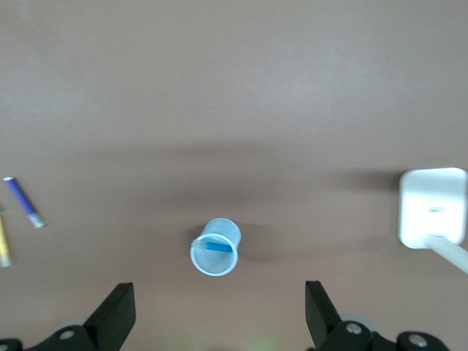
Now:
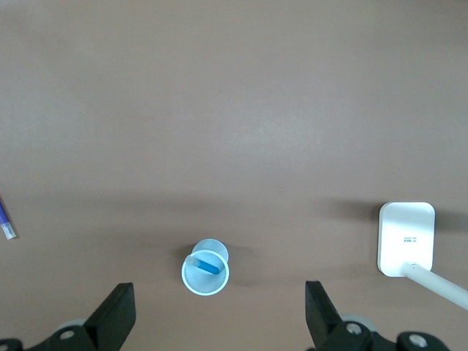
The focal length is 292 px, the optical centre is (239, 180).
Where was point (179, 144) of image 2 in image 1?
[179, 125]
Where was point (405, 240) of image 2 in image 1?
[430, 210]
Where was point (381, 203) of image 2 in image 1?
[403, 170]
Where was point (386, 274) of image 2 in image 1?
[408, 246]
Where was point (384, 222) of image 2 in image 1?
[406, 191]
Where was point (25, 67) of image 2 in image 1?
[19, 60]
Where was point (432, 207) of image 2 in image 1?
[464, 172]
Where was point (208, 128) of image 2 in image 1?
[207, 105]
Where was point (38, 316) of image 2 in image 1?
[75, 292]
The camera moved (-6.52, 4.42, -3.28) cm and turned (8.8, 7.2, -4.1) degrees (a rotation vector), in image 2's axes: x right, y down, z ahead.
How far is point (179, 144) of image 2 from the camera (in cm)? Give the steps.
Same point in image 1: (179, 125)
Lens distortion: small
Corrected for the turn = (179, 125) rotated by (-8.8, -7.2, 4.1) degrees = (144, 164)
Disparity in x = 144 − 179 = -35 px
Pixels from centre = 144 − 239 = -95 px
Depth = (focal length × move right − pixels from centre × move ahead) / disparity = (292 × (-6.52) − (-95) × (-3.28)) / (-35) = (-1903.84 − 311.6) / (-35) = -2215.44 / (-35) = 63.3 cm
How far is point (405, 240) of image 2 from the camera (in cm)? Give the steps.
Same point in image 1: (430, 210)
Lens distortion: small
Corrected for the turn = (430, 210) rotated by (-8.8, -7.2, 4.1) degrees = (382, 265)
Disparity in y = 265 − 240 = 25 px
Pixels from centre = 265 − 180 = 85 px
Depth = (focal length × move down − pixels from centre × move ahead) / disparity = (292 × 4.42 − 85 × (-3.28)) / 25 = (1290.64 − (-278.8)) / 25 = 1569.44 / 25 = 62.8 cm
